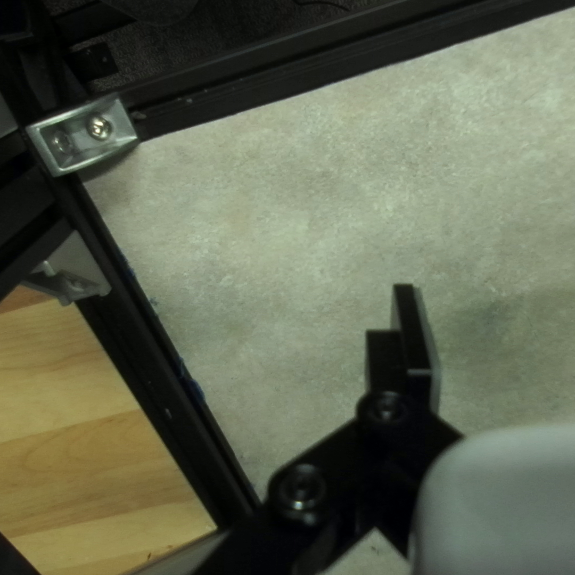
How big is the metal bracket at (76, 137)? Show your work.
Physical size ≈ 3.4 cm
Edges: (39, 152), (129, 118)
Apparent size = √((129 − 39)² + (152 − 118)²) = 96 px
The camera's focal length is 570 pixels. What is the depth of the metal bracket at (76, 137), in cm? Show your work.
Distance = focal length × physical size ÷ apparent size = 570 × 3.4 ÷ 96 = 20.2 cm
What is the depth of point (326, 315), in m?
0.27
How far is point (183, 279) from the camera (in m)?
0.25
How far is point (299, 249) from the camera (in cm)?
24.7
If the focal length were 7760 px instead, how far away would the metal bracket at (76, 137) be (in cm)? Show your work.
Distance = focal length × physical size ÷ apparent size = 7760 × 3.4 ÷ 96 = 274.8 cm
